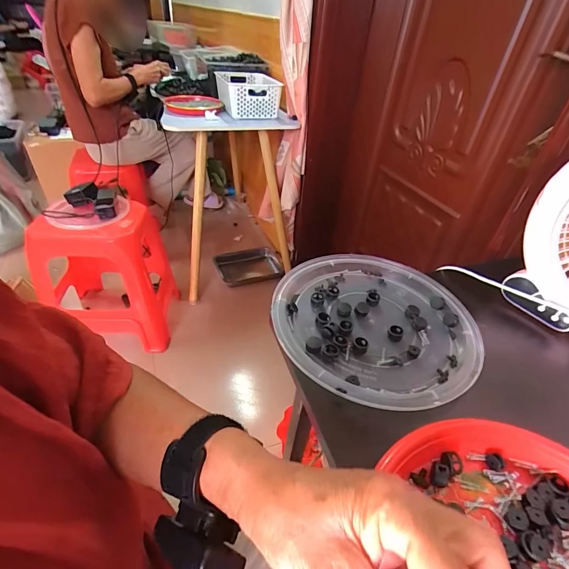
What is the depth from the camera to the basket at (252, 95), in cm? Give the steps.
Edges: (217, 93), (281, 93)
Physical size across the line of sight ≈ 24.1 cm
Size in the image = 281 - 217 = 64 px
Focal length ≈ 340 px
Depth = focal length · physical size / size in the image = 340 · 24.1 / 64 = 128.0 cm
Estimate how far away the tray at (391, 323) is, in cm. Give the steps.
Edges: (272, 298), (482, 367)
Physical size across the line of sight ≈ 26.5 cm
Size in the image = √((482 - 272)² + (367 - 298)²) = 221 px
Depth = focal length · physical size / size in the image = 340 · 26.5 / 221 = 40.8 cm
